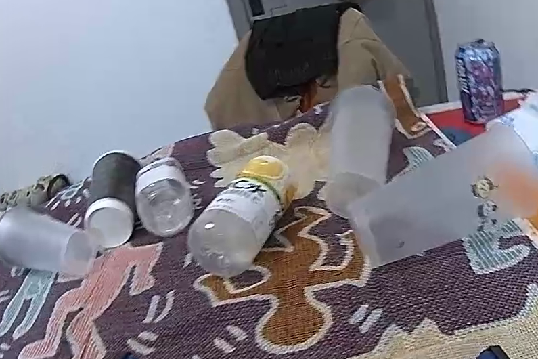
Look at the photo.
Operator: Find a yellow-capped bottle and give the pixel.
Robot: (240,217)
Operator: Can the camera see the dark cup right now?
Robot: Yes.
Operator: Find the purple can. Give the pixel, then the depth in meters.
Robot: (478,79), 0.51 meters
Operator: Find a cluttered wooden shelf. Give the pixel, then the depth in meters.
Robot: Not in the image.
